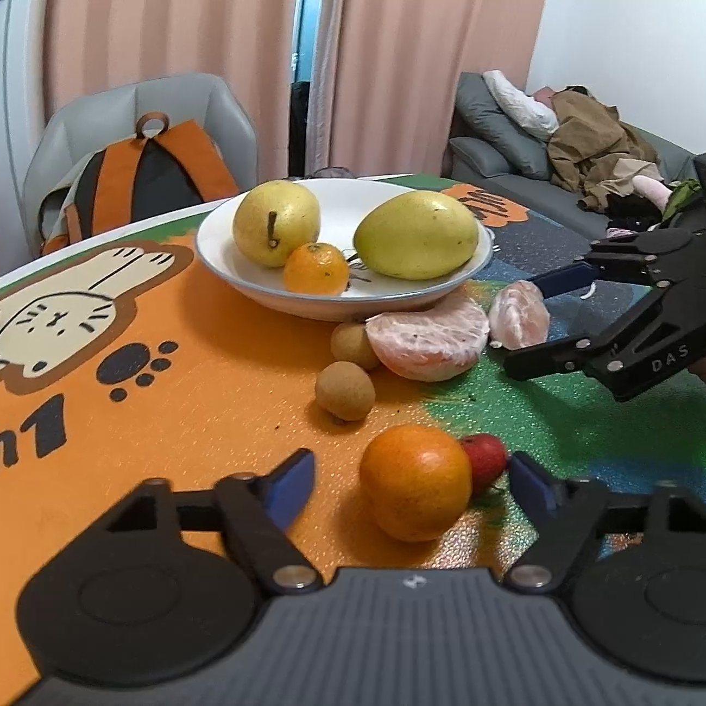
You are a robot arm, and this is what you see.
Standing equally far from each, which of the pear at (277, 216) or the small brown fruit at (343, 388) would call for the longer focal length to fill the shot?
Answer: The small brown fruit.
In image coordinates where y increases downward, which object has the smaller y value: the small brown fruit at (343, 388) or the pear?
Answer: The pear.
If your backpack had only a little room left, which would be harder to squeeze in: the small brown fruit at (343, 388) or the pear?
Answer: The pear.
